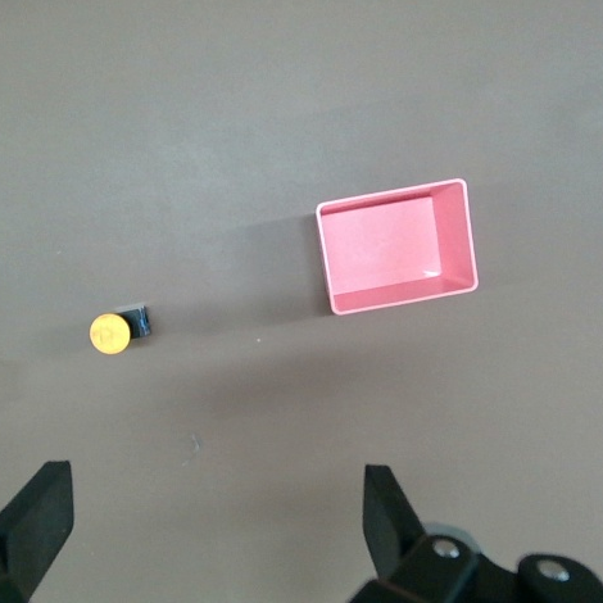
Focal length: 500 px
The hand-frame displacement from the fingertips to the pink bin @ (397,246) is 16.7cm to the right, 7.0cm up and 38.4cm forward.
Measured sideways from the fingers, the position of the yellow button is 12.4cm to the left.
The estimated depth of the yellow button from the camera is 46.3cm.
